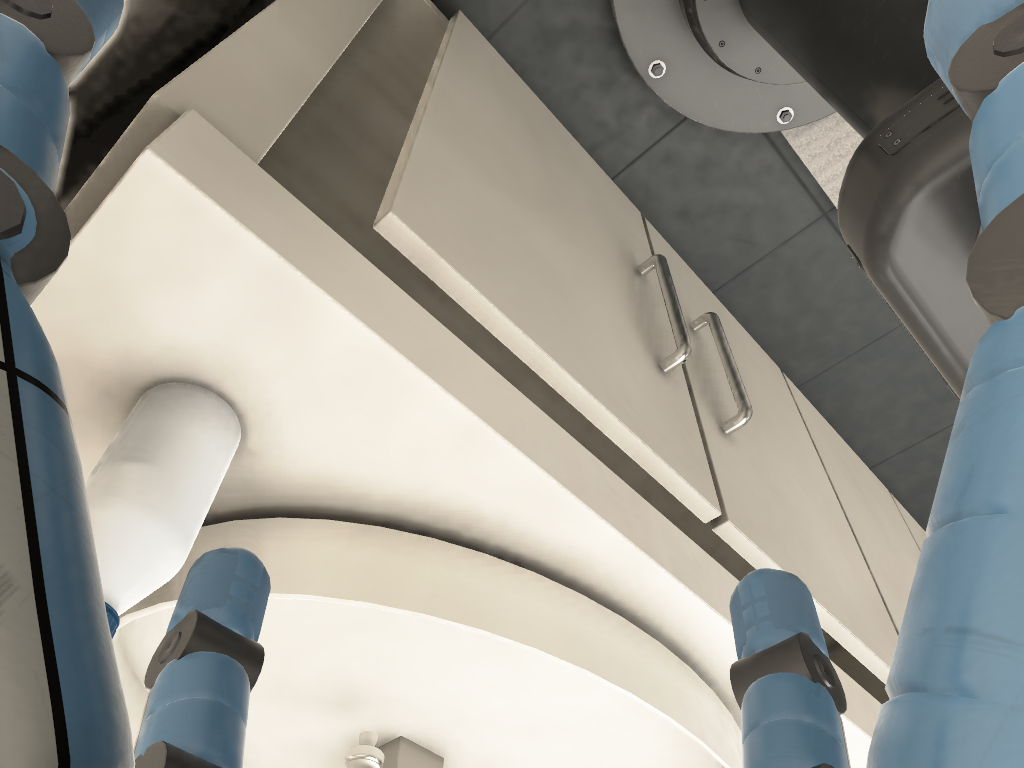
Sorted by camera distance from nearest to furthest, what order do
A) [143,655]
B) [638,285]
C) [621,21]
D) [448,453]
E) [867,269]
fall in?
[867,269], [448,453], [143,655], [638,285], [621,21]

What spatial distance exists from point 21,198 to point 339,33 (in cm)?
78.4

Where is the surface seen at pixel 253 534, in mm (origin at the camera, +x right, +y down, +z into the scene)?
(-185, 108, 552)

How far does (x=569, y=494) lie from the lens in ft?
1.851

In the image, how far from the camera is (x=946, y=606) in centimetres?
5.0

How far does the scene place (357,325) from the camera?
0.479 meters

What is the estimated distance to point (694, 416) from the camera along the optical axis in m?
0.844

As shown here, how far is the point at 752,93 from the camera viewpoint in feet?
3.839

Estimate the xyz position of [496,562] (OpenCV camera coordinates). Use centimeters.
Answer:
(-1.2, 13.5, 58.1)

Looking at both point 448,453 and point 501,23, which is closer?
point 448,453

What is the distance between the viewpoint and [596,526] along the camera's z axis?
1.915 feet

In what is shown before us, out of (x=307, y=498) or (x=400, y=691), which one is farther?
(x=400, y=691)

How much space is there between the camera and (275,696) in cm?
72.5

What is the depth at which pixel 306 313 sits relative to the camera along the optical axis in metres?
0.475

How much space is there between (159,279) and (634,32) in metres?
0.888

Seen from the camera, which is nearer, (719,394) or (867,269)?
(867,269)

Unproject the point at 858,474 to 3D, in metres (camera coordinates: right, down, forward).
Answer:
(0.656, 0.171, 1.460)

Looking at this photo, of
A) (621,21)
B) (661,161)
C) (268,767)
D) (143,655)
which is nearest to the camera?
(143,655)

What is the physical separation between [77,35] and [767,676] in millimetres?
149

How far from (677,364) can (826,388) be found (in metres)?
0.855

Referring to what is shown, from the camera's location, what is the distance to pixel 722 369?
1079 mm

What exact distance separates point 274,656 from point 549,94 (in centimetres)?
92.3

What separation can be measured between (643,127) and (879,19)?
659 mm
